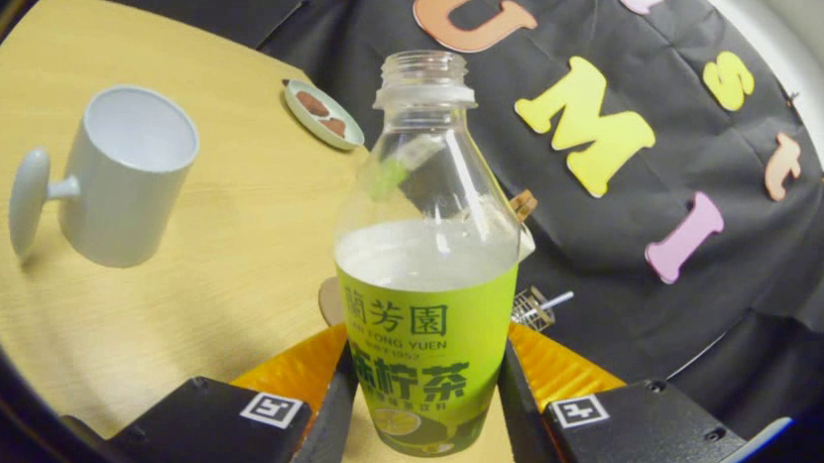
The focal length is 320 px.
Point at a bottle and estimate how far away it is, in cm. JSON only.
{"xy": [428, 223], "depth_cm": 9.0}
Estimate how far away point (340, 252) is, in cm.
9.7
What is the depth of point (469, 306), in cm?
8.8
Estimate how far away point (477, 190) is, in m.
0.096
